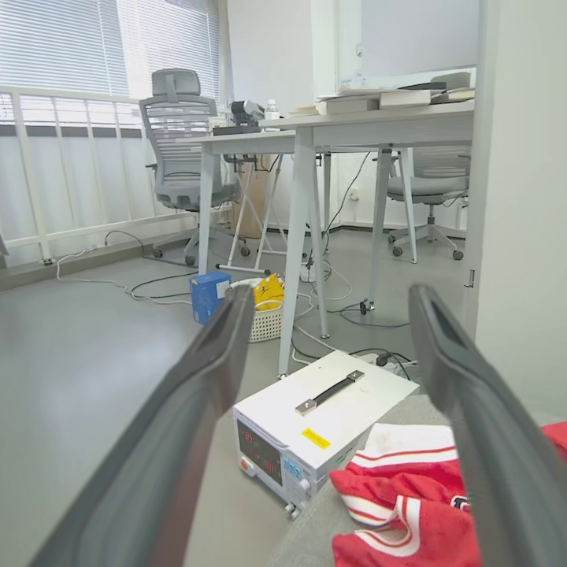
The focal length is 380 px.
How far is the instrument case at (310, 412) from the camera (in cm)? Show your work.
Actual span ≈ 36.6 cm
Endpoints: (250, 476), (361, 358)
Span in pixels = √((361 - 250)² + (476 - 358)²) = 162 px
Depth = focal length × actual span / span in pixels = 380 × 36.6 / 162 = 85.9 cm
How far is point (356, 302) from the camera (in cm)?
180.8
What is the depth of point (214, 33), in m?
3.040
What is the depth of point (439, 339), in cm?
8.4
